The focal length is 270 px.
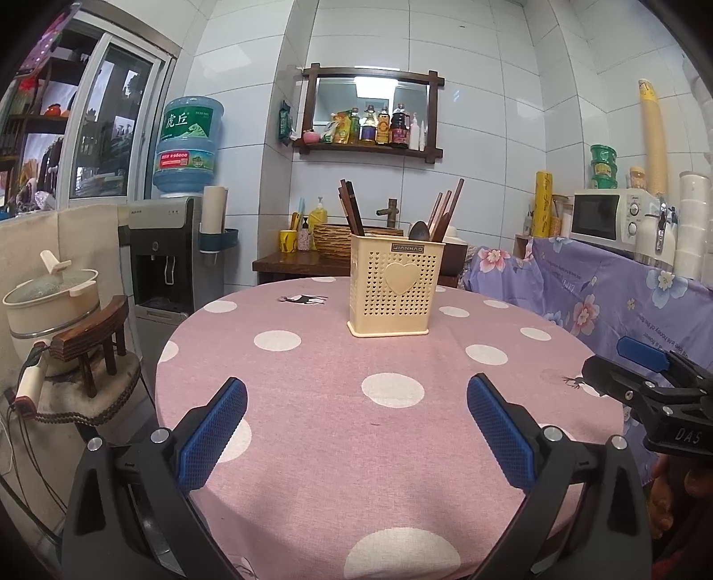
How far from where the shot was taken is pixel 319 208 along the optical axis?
51.92 inches

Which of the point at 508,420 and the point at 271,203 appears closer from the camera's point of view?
the point at 508,420

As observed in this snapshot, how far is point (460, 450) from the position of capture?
20.2 cm

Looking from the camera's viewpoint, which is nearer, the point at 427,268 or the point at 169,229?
the point at 427,268

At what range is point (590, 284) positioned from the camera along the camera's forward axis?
2.366 ft

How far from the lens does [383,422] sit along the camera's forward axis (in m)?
0.24

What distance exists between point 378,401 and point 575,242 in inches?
43.37

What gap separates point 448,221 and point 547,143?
4.934 ft

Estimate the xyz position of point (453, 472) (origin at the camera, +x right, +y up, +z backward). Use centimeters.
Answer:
(7.8, -13.9, -17.8)

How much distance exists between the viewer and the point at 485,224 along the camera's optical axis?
135.3 centimetres

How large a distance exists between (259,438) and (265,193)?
105.6 centimetres

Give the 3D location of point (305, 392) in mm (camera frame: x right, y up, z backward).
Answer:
(-56, -98, -277)

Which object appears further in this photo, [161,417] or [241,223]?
[241,223]

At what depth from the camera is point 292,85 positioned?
103.7cm

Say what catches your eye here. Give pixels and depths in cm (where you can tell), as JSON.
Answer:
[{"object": "dark spoon", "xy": [418, 230]}, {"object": "wooden stool", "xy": [91, 332]}, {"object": "cream perforated utensil holder", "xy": [392, 290], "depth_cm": 41.0}, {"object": "round pink polka-dot table", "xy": [312, 446], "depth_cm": 20.3}, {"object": "microwave", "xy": [602, 219]}, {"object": "water dispenser", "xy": [165, 254]}]

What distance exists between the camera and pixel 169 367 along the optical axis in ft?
0.90

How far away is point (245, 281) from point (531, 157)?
5.533ft

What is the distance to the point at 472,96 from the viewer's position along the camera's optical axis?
113.1 cm
